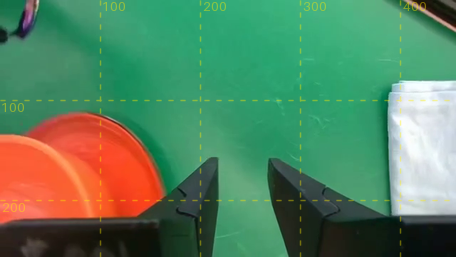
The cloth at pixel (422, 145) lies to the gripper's right.
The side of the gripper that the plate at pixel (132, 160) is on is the left.
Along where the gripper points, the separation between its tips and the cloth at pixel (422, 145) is 12.8 cm.
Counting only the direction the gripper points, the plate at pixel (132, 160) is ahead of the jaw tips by 16.5 cm.
